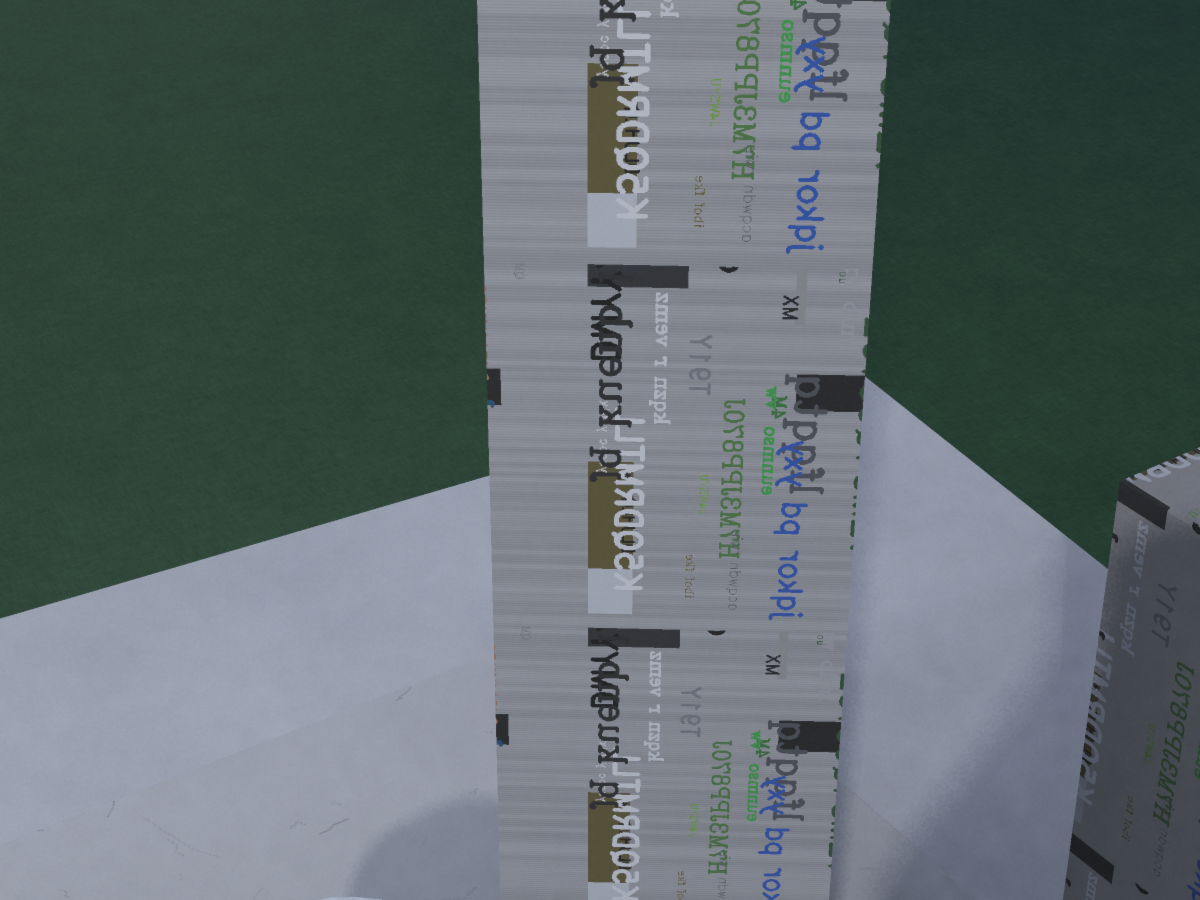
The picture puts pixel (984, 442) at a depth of 222.9 cm.
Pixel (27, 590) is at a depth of 203.3 cm.
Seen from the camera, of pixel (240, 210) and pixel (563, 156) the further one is pixel (240, 210).
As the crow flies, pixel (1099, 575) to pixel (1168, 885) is 23.6 cm.
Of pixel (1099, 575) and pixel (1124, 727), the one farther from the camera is pixel (1099, 575).
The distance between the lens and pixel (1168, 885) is 47.7 cm.
